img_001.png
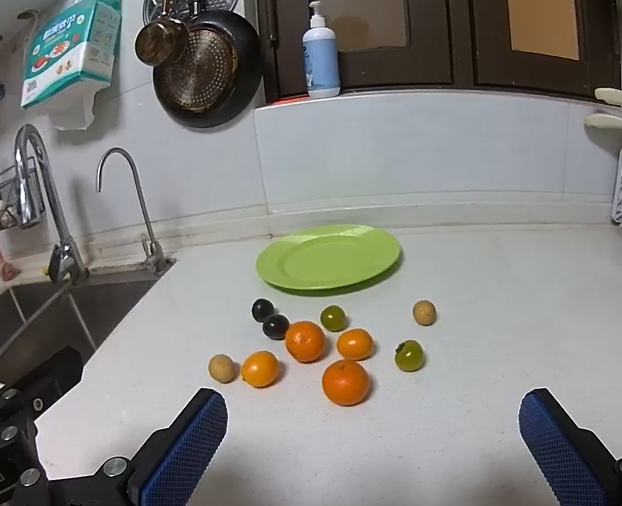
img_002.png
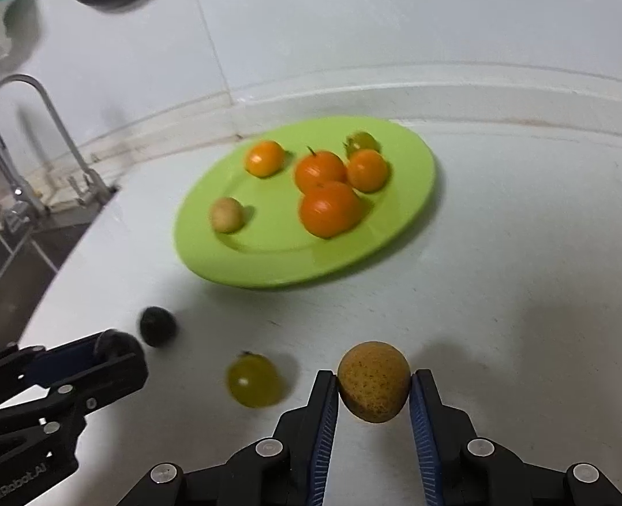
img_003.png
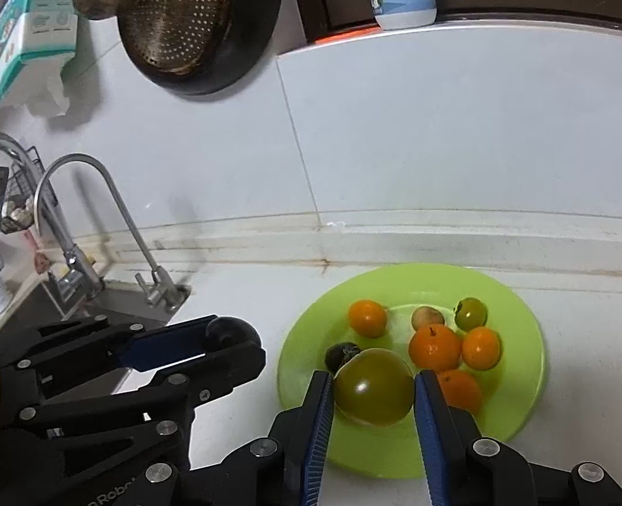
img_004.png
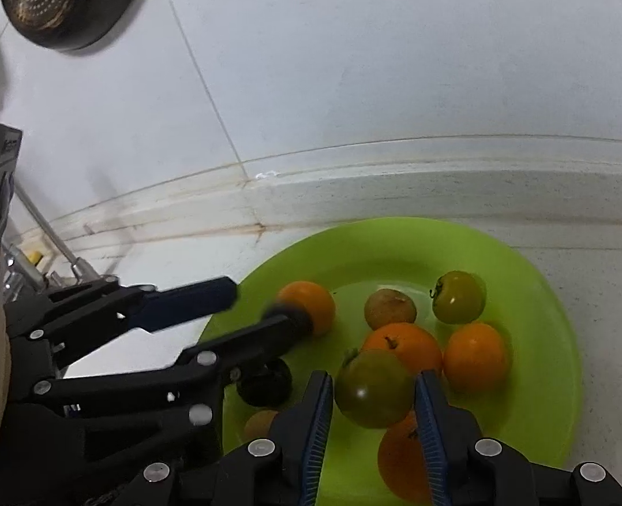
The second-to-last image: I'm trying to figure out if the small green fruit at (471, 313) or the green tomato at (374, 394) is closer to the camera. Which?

green tomato

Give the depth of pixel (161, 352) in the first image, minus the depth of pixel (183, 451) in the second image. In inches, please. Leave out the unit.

9.1

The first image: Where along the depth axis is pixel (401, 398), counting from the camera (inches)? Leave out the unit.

11.1

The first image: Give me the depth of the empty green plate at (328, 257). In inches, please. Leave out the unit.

21.8

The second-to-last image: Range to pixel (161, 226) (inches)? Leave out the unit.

21.7

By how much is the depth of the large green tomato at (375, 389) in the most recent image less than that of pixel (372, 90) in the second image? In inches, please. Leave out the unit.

9.4

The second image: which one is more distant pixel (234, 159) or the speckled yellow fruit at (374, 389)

pixel (234, 159)

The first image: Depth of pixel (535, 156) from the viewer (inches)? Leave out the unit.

21.4

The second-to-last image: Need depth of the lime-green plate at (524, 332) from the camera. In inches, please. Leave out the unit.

9.4

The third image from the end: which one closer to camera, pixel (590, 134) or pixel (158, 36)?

pixel (590, 134)

